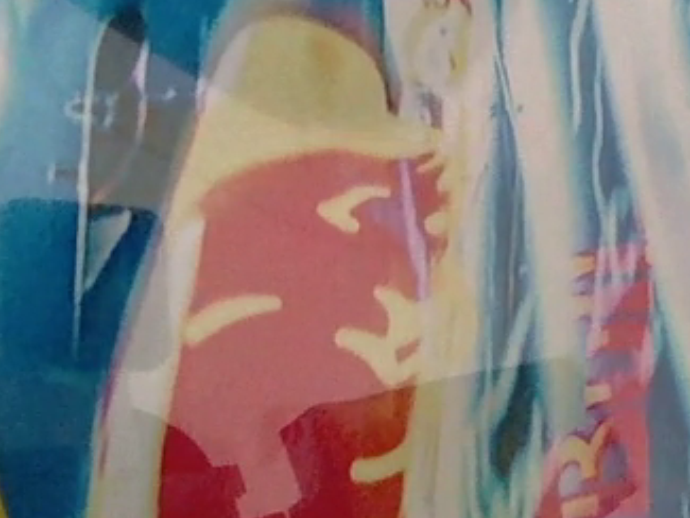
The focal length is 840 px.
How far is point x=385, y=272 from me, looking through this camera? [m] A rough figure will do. 0.12 metres.
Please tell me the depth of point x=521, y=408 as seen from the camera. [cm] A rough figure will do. 13 centimetres.
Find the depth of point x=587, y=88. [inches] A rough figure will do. 5 inches.
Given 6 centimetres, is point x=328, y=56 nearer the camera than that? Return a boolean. False
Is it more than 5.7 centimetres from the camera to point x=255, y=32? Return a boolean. True
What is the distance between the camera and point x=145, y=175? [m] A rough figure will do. 0.11 metres.
